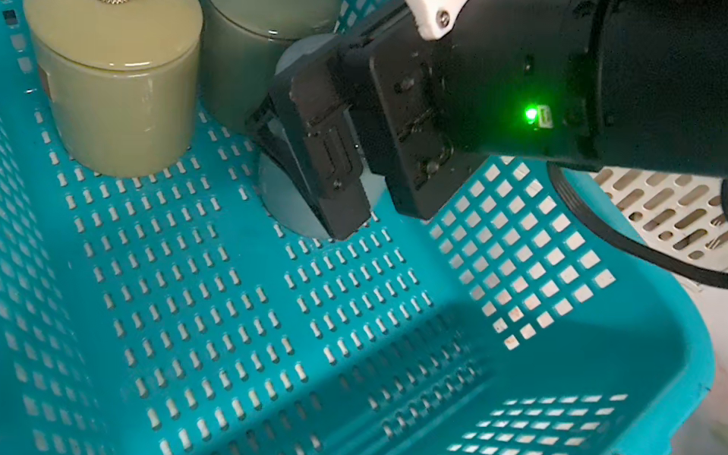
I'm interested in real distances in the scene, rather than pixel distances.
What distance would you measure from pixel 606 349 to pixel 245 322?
18.2 centimetres

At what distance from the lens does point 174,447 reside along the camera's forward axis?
0.243 metres

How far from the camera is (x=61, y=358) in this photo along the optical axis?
0.682ft

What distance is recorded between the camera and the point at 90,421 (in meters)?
0.211

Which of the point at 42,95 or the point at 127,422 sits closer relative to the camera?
the point at 127,422

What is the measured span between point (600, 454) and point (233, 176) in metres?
0.232

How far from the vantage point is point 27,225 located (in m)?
0.241

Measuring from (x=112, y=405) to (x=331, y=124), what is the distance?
0.557 ft

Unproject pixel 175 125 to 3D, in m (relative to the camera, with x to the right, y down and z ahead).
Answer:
(-0.104, -0.052, 0.271)

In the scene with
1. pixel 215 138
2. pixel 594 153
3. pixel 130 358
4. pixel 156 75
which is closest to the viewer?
pixel 594 153

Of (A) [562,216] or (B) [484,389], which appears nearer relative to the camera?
(A) [562,216]

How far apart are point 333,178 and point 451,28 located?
59mm

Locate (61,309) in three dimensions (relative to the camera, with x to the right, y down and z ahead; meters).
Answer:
(-0.143, 0.035, 0.241)

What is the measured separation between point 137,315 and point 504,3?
22.4 cm

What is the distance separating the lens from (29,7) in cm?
21.9

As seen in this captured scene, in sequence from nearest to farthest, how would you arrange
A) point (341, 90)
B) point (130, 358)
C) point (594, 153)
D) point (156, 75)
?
1. point (594, 153)
2. point (341, 90)
3. point (156, 75)
4. point (130, 358)

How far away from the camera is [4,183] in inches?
9.06

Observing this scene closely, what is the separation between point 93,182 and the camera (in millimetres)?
286

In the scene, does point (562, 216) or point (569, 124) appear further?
point (562, 216)

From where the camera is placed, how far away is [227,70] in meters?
0.284

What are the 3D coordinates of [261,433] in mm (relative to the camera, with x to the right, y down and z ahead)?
(-51, 93, 257)

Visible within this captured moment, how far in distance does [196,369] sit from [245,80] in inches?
5.84

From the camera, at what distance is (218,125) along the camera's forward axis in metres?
0.326
